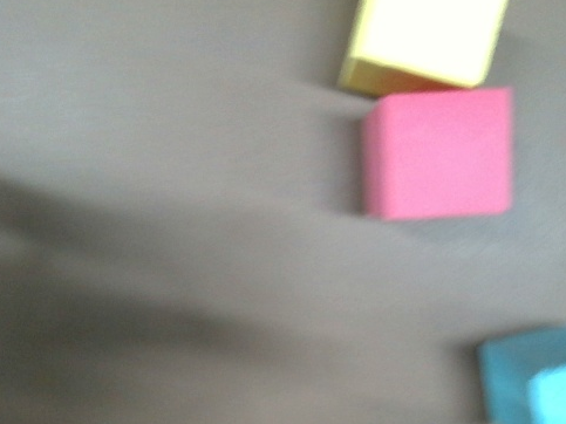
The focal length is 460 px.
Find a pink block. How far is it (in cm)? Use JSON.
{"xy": [436, 149], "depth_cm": 22.3}
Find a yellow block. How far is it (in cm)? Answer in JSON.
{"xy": [421, 36], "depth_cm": 21.9}
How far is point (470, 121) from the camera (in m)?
0.22
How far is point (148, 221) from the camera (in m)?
0.27
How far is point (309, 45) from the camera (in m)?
0.26
